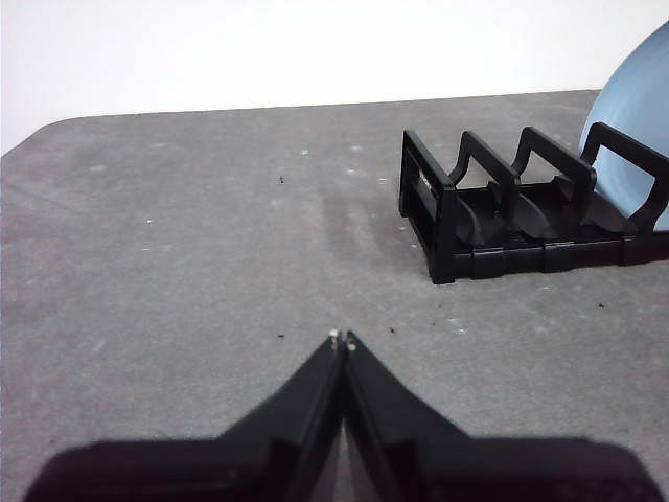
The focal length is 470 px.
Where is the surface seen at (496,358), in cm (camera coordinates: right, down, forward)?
(9.3, 6.5, 28.9)

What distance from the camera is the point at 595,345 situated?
29.7 centimetres

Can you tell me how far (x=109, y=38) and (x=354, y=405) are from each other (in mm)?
753

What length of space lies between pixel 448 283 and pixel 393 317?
5.8cm

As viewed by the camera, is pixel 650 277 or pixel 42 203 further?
pixel 42 203

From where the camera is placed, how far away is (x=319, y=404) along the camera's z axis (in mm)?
89

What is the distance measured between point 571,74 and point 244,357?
0.765 meters

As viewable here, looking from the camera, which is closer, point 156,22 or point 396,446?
point 396,446

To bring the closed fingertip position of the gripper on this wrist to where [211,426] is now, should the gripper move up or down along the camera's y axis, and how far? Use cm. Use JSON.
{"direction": "down", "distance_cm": 6.5}

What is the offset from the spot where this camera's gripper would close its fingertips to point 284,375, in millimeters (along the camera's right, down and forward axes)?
(-34, 46, 147)

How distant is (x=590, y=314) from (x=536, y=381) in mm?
80

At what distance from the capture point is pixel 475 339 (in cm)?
30.3

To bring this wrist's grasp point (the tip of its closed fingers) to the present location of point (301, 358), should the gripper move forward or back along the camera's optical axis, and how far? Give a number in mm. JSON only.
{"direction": "forward", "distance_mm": 159}

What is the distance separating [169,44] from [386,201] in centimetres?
44.9

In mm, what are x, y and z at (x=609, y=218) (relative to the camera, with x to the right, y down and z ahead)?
(215, -27, 384)

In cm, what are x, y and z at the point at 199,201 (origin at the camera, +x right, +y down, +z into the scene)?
(-14.3, -5.0, 47.4)

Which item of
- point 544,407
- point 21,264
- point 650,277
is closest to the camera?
point 544,407

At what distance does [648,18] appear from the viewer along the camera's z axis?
76.1cm

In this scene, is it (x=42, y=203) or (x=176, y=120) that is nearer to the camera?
(x=42, y=203)

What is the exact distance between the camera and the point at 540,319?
0.319 metres

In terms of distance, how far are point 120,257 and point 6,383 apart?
0.132 meters

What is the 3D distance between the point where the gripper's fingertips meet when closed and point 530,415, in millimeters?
168

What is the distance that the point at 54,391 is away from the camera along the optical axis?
27.2cm

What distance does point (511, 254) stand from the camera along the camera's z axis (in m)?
0.354

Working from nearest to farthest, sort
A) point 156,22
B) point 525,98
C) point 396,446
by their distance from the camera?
1. point 396,446
2. point 156,22
3. point 525,98

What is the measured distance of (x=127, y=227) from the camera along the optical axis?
0.430 metres

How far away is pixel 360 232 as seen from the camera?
1.374 feet
